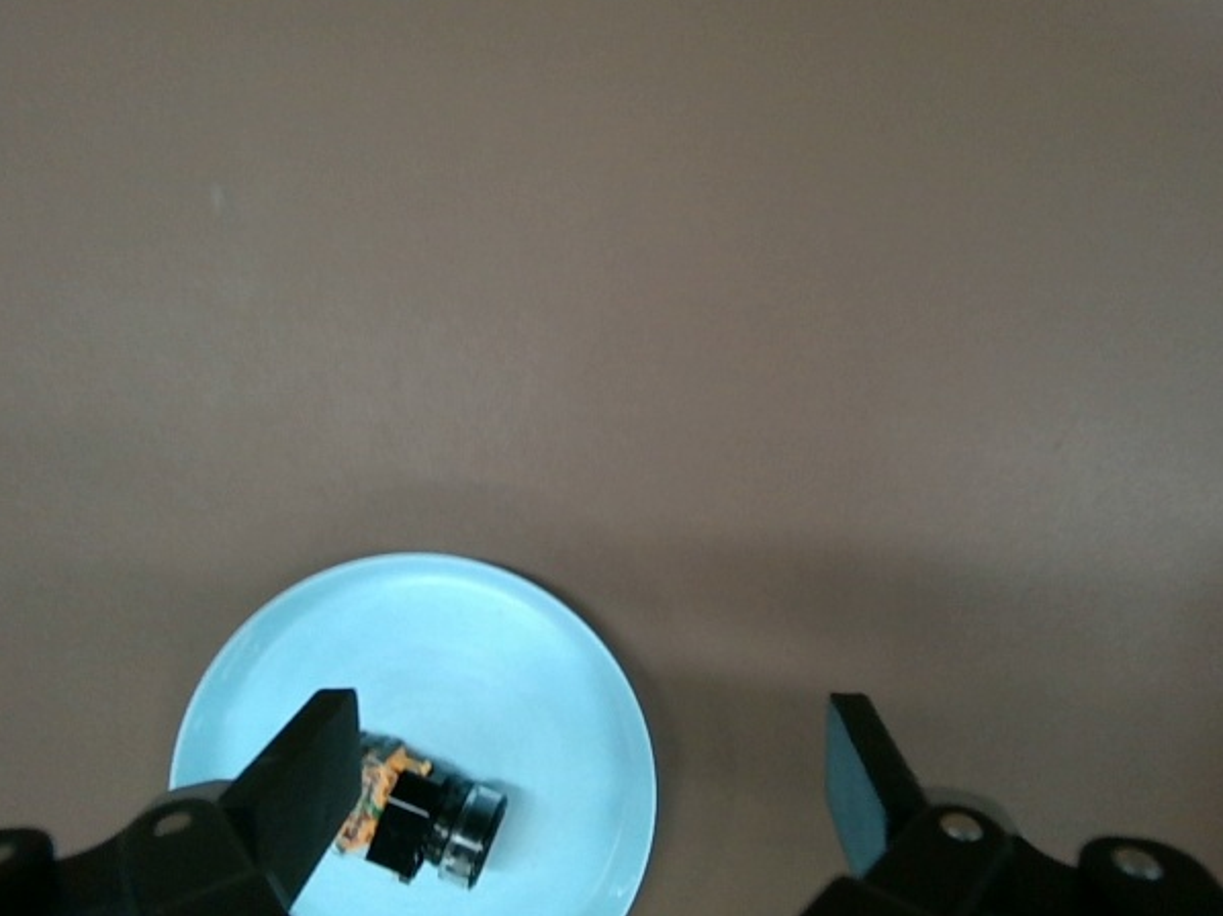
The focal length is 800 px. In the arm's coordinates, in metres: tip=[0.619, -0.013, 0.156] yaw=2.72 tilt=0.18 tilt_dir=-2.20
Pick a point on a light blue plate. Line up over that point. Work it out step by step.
Light blue plate: pixel (469, 663)
Where the gripper would land: (604, 621)
Offset right in the picture ≈ -0.055 m
Offset up in the picture ≈ -0.016 m
Picture right, in the arm's axes = (cos(yaw), sin(yaw)) = (cos(2.72), sin(2.72)) = (-0.912, 0.409)
Picture up, in the arm's axes = (-sin(yaw), cos(yaw)) = (-0.409, -0.912)
Move = offset right · picture right + offset up · picture up = -0.055 · (-0.912, 0.409) + (-0.016) · (-0.409, -0.912) = (0.057, -0.008) m
Goal = tip + move = (0.619, -0.013) + (0.057, -0.008) = (0.676, -0.021) m
Distance to move = √(0.057² + (-0.008)²) = 0.058 m
Lined up before moving (within 0.02 m)? 0.058 ≥ 0.02, so no
